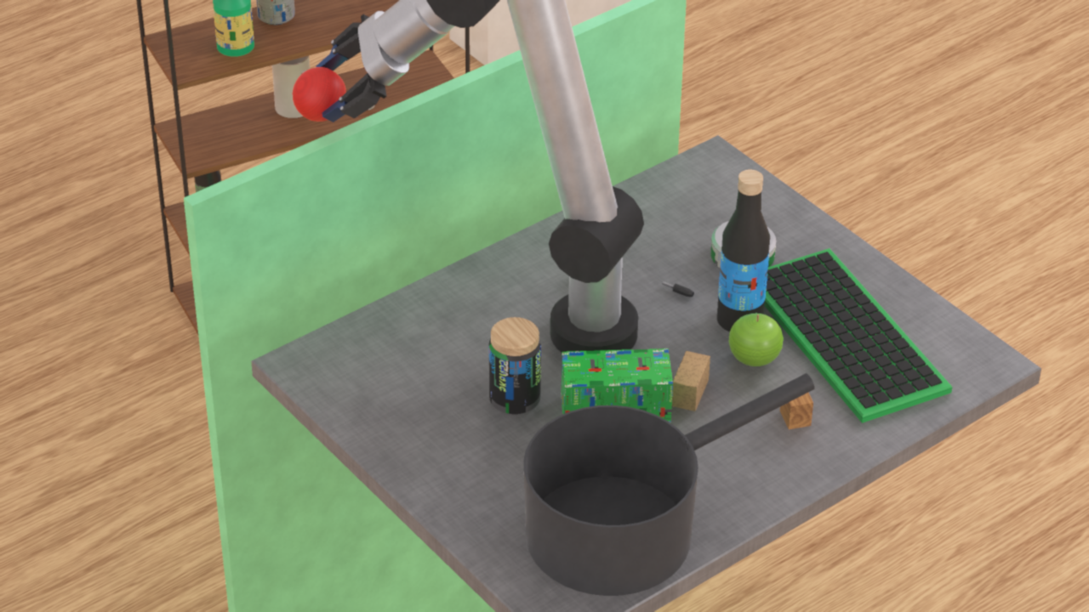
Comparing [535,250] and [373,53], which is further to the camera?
[535,250]

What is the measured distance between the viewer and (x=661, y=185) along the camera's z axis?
3461mm

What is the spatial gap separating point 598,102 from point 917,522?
115.0cm

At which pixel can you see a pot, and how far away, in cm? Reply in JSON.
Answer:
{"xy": [621, 488], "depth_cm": 300.7}

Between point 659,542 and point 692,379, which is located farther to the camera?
point 692,379

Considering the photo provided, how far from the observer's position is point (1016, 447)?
4.405m

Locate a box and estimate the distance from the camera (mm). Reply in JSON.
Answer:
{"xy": [690, 381], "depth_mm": 3097}

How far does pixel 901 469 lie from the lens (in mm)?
4361

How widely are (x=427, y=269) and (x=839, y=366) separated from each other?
2.038 ft

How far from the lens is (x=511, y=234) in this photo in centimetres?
352.9

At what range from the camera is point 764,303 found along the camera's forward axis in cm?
322.1

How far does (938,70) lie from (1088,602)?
1.504 meters

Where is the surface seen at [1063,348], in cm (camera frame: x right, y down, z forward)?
(94.8, 7.9, 460.4)

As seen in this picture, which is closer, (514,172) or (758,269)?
(758,269)

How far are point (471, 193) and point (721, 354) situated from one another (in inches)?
17.81

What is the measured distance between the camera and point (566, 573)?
2875 millimetres

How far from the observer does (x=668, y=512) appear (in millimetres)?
2820

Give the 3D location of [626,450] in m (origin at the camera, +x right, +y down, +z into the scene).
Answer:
(0.098, 0.172, 2.992)

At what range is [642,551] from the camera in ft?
9.314
